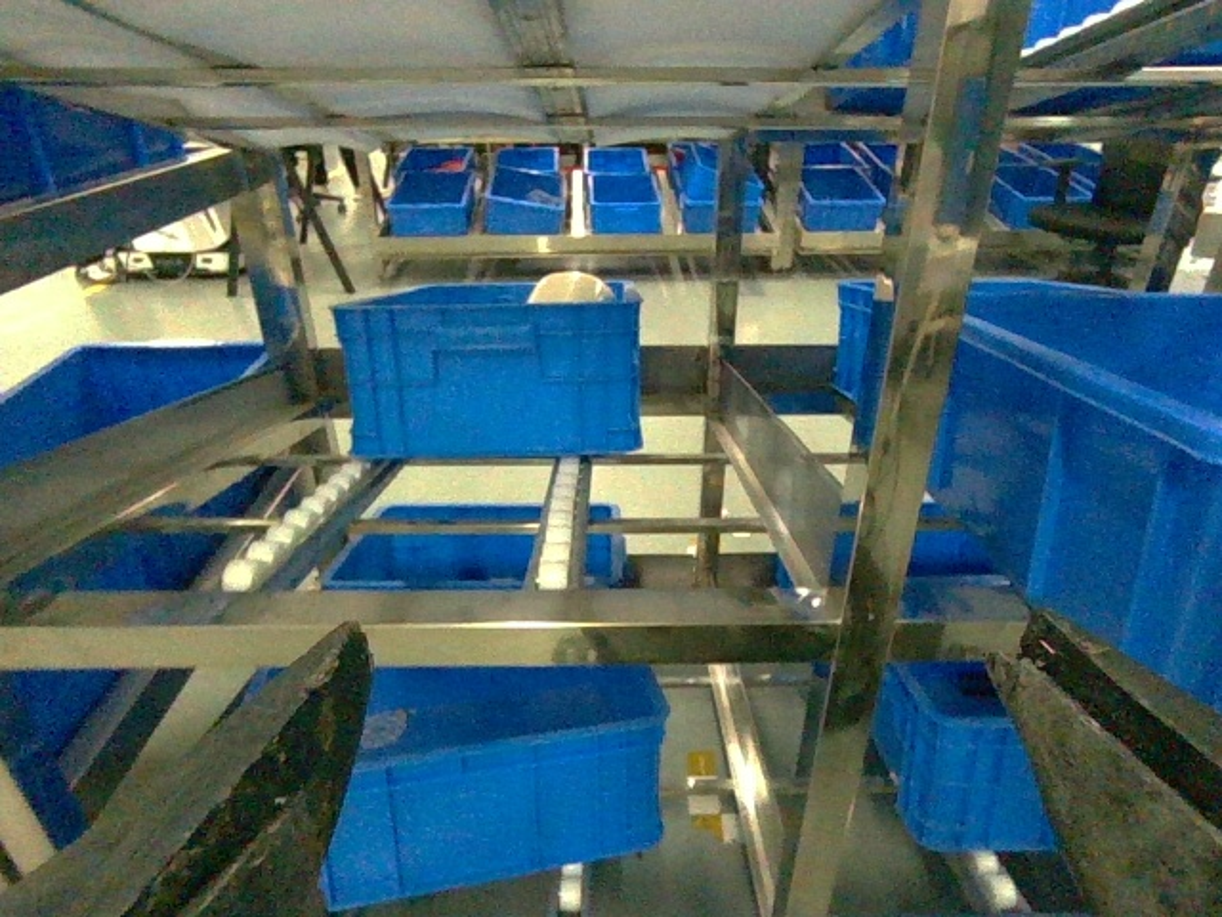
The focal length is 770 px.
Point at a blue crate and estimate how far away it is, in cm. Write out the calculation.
Position in the image: (461, 371)
Endpoints: (347, 372), (639, 367)
Apparent size = sqrt((639 - 347)**2 + (372 - 367)**2) = 292 px
Physical size ~ 30.2 cm
Depth = focal length * physical size / apparent size = 770 * 30.2 / 292 = 79.6 cm
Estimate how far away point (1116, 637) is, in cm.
41.6
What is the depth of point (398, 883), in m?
0.75
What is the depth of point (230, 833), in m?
0.07
